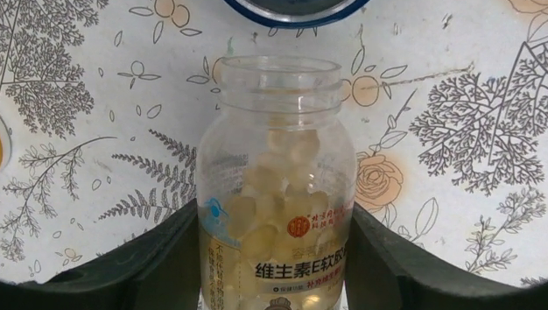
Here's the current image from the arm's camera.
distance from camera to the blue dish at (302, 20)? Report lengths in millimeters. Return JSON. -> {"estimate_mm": 135}
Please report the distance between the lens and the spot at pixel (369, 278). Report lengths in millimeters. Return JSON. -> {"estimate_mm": 99}
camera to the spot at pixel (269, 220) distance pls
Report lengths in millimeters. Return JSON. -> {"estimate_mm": 101}
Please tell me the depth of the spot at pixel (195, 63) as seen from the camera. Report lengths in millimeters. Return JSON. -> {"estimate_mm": 167}
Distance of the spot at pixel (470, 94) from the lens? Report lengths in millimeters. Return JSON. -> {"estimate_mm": 148}
